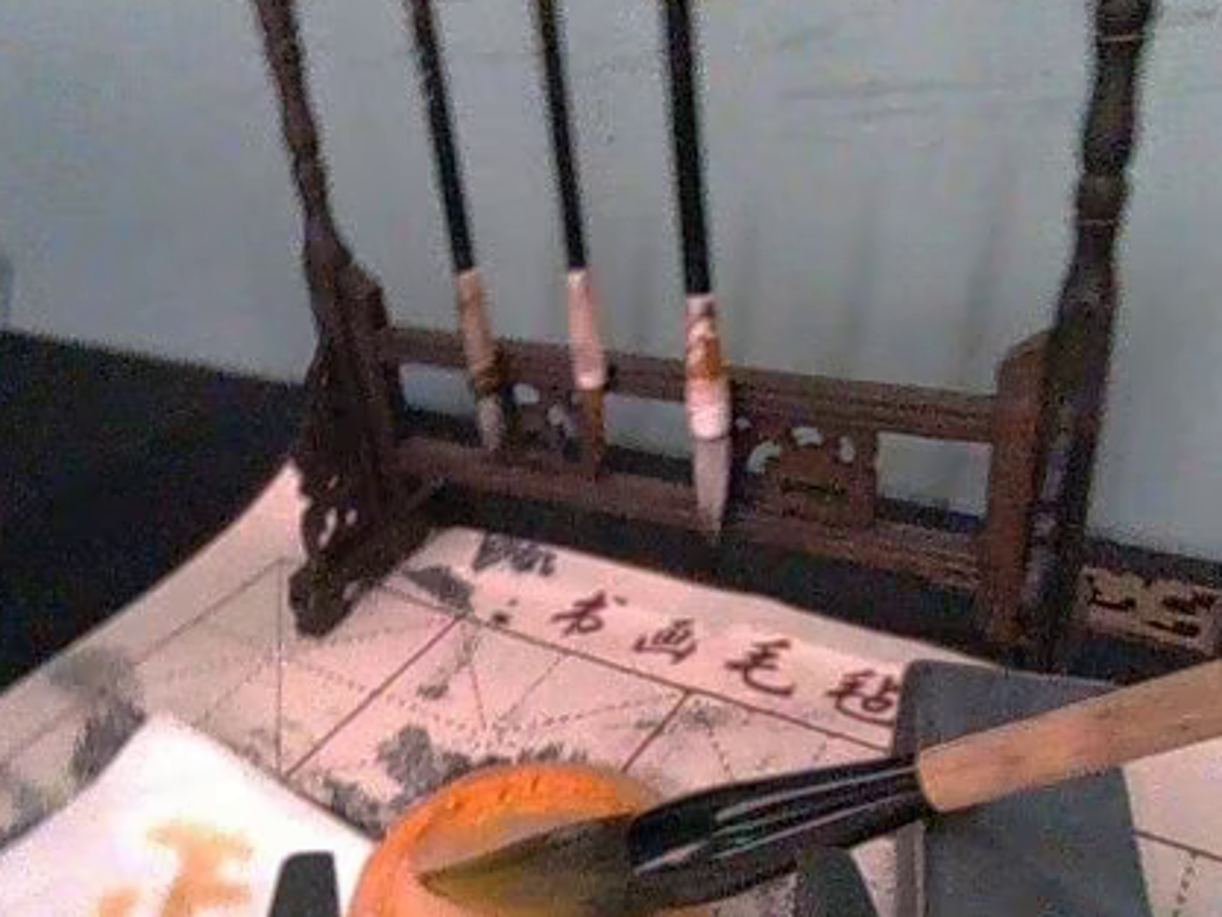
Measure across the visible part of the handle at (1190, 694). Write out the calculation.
Real span ~ 1.2 cm
Endpoints: (1184, 671), (1202, 739)
Apparent span = sqrt((1202 - 1184)**2 + (739 - 671)**2) = 70 px
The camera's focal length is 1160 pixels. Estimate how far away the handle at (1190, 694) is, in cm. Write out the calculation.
Depth = focal length * real span / apparent span = 1160 * 1.2 / 70 = 19.9 cm
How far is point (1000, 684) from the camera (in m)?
0.28
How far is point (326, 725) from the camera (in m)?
0.41
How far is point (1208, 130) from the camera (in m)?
0.35
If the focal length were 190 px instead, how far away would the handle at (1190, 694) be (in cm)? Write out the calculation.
Depth = focal length * real span / apparent span = 190 * 1.2 / 70 = 3.3 cm
